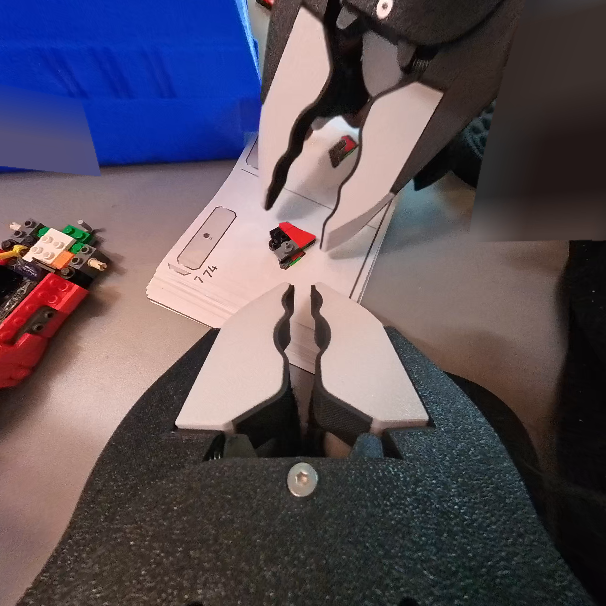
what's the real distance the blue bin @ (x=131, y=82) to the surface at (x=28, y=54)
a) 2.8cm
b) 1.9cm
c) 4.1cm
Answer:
c
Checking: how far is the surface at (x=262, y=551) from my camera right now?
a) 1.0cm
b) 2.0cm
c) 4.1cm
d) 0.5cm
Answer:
c
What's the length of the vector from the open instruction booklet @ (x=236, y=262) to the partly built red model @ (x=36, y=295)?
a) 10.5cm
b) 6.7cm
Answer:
a
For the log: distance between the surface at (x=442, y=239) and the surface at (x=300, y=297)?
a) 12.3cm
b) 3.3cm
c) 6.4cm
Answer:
a
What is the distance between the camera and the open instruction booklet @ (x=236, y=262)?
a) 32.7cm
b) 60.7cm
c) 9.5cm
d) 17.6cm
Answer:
d
